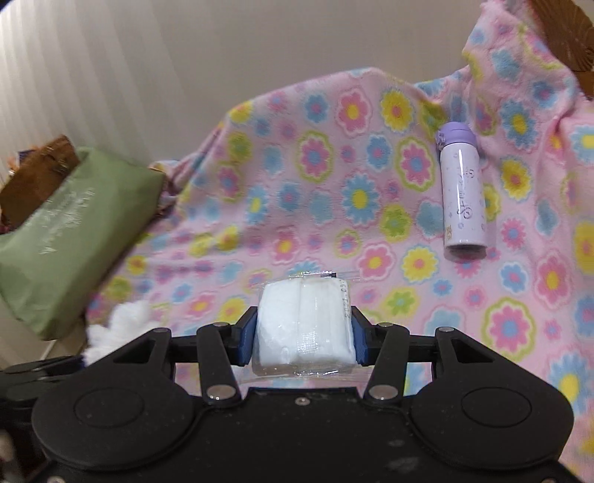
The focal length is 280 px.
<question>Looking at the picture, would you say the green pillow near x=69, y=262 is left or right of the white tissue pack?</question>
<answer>left</answer>
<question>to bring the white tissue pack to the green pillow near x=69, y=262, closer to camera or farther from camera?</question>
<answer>farther</answer>
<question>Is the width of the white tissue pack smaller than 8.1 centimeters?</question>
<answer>Yep.</answer>
